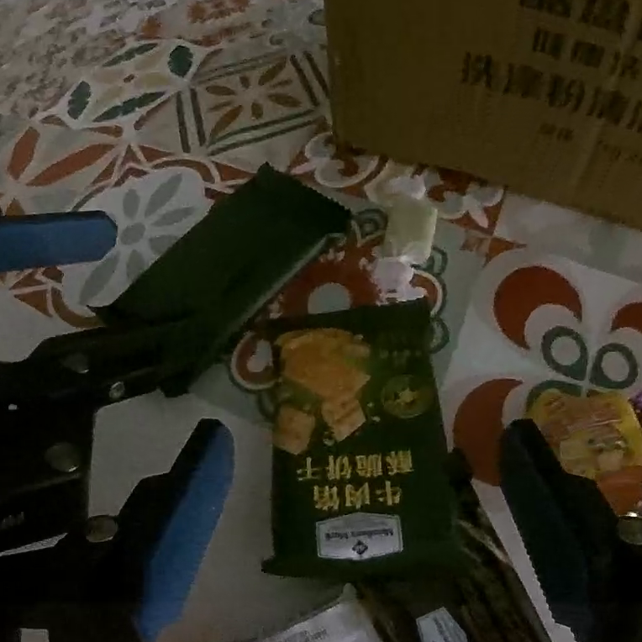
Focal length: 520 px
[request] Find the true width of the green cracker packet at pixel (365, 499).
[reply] 46mm
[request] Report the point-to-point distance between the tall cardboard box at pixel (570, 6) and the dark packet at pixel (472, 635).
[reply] 175mm
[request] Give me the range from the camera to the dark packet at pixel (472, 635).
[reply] 106mm
